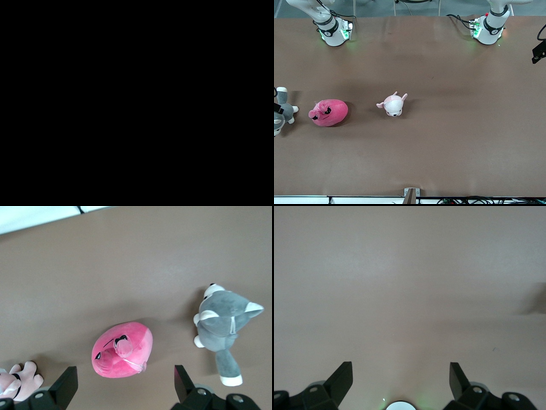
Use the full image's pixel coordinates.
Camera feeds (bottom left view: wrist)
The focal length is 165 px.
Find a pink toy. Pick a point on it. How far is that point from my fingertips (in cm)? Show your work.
Where the fingertips would meet: pixel (126, 368), depth ≈ 16.4 cm
Pink toy: pixel (123, 348), depth ≈ 35.8 cm
Forward = object depth - fingertip depth = 35.8 - 16.4 = 19.4 cm
Right of the fingertips ≈ -1.8 cm
Down from the fingertips ≈ 2.6 cm
Total distance = sqrt(forward^2 + right^2 + down^2) = sqrt(19.4^2 + (-1.8)^2 + 2.6^2) = 19.7 cm
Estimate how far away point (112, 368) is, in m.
0.403
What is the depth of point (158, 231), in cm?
50.2
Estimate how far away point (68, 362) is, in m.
0.567
